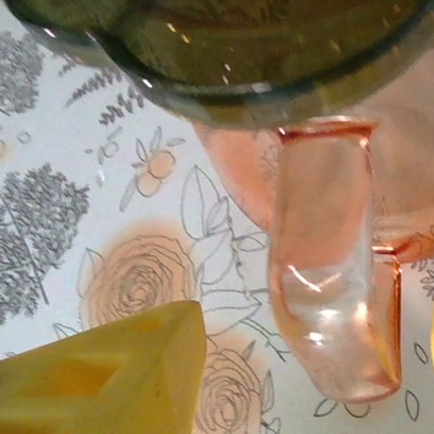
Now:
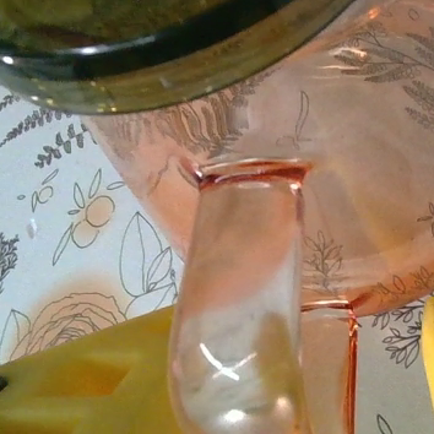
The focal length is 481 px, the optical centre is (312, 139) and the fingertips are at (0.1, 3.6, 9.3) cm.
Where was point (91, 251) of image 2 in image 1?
[155, 200]
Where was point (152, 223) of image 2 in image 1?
[211, 176]
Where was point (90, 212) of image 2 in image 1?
[152, 165]
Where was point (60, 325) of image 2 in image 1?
[131, 262]
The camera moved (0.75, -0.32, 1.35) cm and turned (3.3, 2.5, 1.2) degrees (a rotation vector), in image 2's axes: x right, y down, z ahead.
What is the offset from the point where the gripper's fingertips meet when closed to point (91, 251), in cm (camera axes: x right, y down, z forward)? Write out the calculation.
Match in image 1: (155, 200)
Lens distortion: small
Without the rotation = (155, 200) rotated by (-3.3, -2.5, -1.2) degrees = (131, 233)
Disparity in x = 131 - 91 = 40 px
Pixels from centre = 131 - 312 = -181 px
Depth = (focal length * move right - pixels from centre * move ahead) / disparity = (481 * 0.75 - (-181) * 1.35) / 40 = (360.75 - (-244.35)) / 40 = 605.1 / 40 = 15.1 cm
Right of the camera = (x - centre x) * depth / focal length = (91 - 312) * 15.1 / 481 = -6.9 cm
Down from the camera = (y - centre y) * depth / focal length = (251 - 139) * 15.1 / 481 = 3.5 cm
Offset = (right, down, depth) - fingertips = (-6.9, 3.5, 15.1) - (0.1, 3.6, 9.3) = (-7.0, -0.1, 5.8) cm
Between the fingers? no
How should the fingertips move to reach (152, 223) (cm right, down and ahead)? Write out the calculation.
Match in image 1: (211, 176)
Lens distortion: small
Without the rotation = (211, 176) rotated by (-3.3, -2.5, -1.2) degrees = (189, 207)
Disparity in x = 189 - 152 = 37 px
Pixels from centre = 189 - 312 = -123 px
Depth = (focal length * move right - pixels from centre * move ahead) / disparity = (481 * 0.75 - (-123) * 1.35) / 37 = (360.75 - (-166.05)) / 37 = 526.8 / 37 = 14.2 cm
Right of the camera = (x - centre x) * depth / focal length = (152 - 312) * 14.2 / 481 = -4.7 cm
Down from the camera = (y - centre y) * depth / focal length = (223 - 139) * 14.2 / 481 = 2.5 cm
Offset = (right, down, depth) - fingertips = (-4.7, 2.5, 14.2) - (0.1, 3.6, 9.3) = (-4.8, -1.1, 4.9) cm
Between the fingers? no
